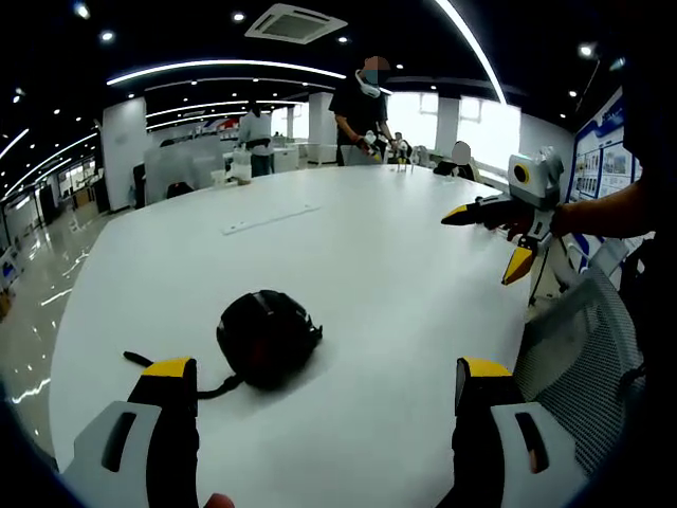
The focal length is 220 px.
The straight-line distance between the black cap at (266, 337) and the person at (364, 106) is 175.8 cm.
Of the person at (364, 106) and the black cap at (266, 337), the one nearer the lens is the black cap.
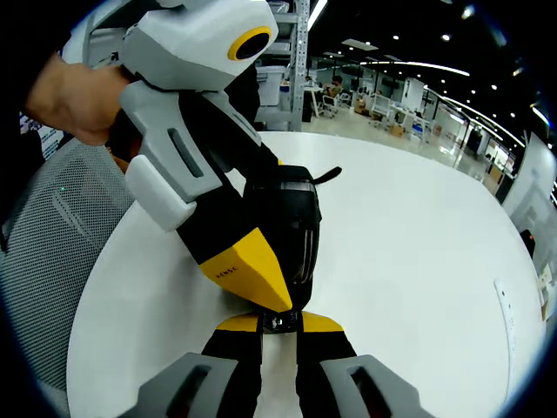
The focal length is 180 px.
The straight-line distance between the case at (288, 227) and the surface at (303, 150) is 30.2 cm.
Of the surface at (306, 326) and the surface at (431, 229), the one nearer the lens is the surface at (306, 326).
